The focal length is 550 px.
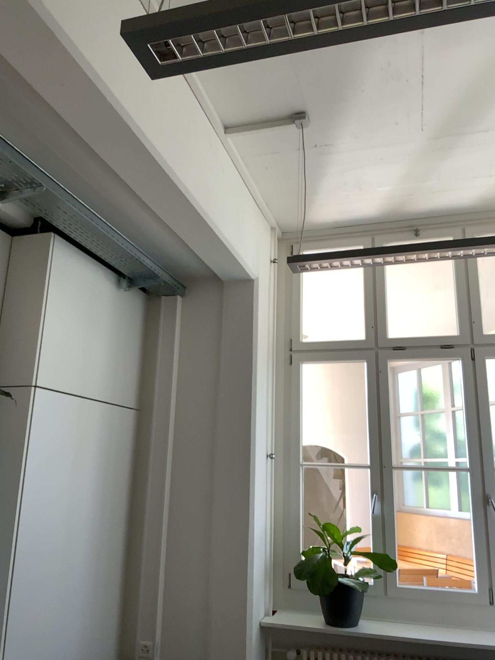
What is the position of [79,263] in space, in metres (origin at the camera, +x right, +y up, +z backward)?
(-0.95, 0.34, -3.14)

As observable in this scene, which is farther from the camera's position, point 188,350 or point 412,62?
point 188,350

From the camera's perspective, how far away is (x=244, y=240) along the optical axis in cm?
359

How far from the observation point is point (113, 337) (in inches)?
137

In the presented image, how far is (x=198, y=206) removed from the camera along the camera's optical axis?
2779 mm

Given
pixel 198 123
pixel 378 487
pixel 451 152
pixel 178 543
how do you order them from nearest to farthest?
pixel 198 123 < pixel 451 152 < pixel 178 543 < pixel 378 487

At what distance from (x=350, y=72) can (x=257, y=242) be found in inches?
57.7

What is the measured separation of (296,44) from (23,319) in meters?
2.13

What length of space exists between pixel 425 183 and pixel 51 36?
2.50 m

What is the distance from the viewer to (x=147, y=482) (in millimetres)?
3570

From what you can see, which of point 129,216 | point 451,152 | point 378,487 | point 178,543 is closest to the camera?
point 129,216

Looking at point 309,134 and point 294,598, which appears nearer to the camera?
point 309,134

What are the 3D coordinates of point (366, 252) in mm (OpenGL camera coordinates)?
(560, 329, -2588)

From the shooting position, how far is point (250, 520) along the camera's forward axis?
10.9ft

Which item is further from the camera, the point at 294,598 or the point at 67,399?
the point at 294,598

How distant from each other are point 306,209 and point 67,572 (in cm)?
270

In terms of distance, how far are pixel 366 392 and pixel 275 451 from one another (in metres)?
0.75

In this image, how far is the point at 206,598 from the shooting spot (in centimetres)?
325

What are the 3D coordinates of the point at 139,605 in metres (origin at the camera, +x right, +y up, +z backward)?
(-0.65, -1.72, -3.37)

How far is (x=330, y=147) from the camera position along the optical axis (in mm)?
3129

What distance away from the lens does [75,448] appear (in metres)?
3.00

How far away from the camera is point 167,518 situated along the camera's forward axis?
11.3 ft

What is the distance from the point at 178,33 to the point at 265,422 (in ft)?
9.25
